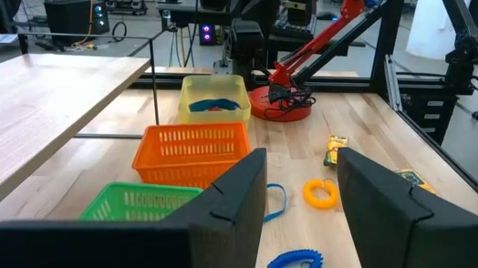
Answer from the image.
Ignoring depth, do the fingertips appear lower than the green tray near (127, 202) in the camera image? No.
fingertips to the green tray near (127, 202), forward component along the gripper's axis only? About 18.4 cm.
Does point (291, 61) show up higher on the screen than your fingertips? Yes.
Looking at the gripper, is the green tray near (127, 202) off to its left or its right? Left.
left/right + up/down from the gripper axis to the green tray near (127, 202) 18.5 cm left, 16.6 cm down.
